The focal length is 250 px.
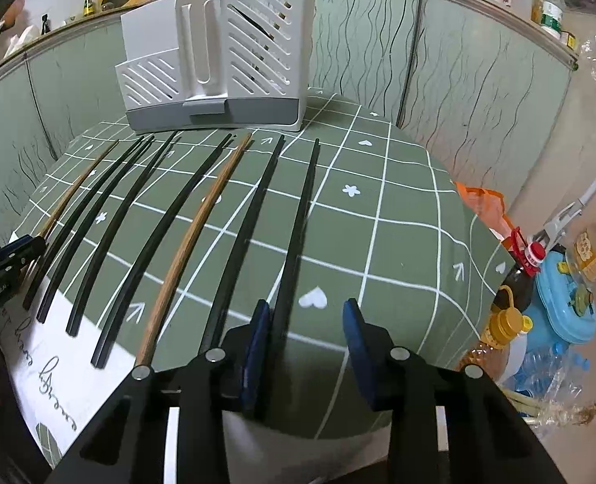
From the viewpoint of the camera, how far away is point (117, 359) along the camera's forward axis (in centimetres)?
10.6

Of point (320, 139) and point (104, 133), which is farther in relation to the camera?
point (104, 133)

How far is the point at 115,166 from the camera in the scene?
0.23 metres

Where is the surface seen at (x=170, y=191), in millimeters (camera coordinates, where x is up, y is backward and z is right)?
(43, -194, -108)

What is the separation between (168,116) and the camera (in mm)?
257

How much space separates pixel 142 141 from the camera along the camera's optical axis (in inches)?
10.28

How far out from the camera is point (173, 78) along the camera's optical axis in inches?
8.69

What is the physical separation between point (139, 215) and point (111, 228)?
0.089 feet

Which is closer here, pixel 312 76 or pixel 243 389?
pixel 243 389

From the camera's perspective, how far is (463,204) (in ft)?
0.61

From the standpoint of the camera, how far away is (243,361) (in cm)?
7.6

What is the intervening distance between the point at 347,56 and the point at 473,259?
0.57 meters

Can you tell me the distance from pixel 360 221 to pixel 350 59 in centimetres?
55.1

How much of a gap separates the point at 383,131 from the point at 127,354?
338mm

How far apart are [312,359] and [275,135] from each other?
22.6 cm

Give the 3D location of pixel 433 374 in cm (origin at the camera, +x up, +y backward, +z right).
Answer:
(-4.6, -7.0, 4.7)

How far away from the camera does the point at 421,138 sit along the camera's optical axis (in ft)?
1.87

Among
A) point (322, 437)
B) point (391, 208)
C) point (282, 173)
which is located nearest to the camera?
point (322, 437)

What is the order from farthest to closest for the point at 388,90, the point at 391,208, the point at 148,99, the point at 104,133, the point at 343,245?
the point at 388,90
the point at 104,133
the point at 148,99
the point at 391,208
the point at 343,245

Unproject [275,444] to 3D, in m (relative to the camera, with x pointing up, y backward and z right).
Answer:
(-0.091, -0.087, -0.011)

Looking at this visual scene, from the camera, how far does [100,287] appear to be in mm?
133

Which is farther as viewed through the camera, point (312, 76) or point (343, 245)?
point (312, 76)

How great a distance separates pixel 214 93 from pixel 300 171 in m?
0.15
